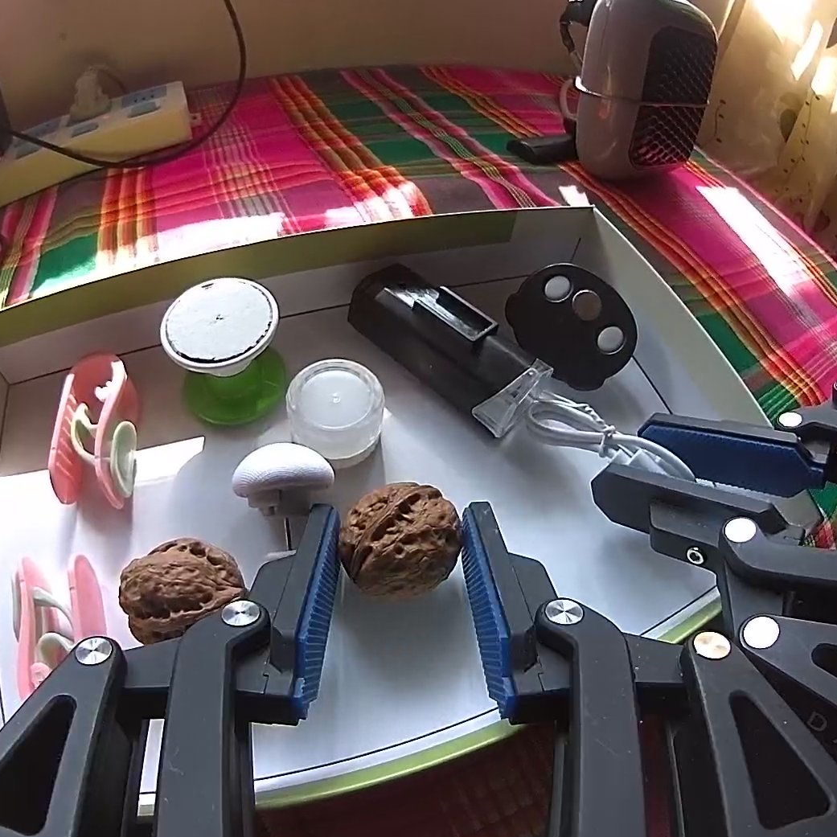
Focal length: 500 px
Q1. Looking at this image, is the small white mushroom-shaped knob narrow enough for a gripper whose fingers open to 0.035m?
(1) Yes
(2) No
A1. 1

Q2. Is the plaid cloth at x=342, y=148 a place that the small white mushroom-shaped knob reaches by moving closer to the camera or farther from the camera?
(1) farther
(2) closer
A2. 1

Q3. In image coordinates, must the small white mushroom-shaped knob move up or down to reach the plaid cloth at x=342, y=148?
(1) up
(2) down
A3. 1

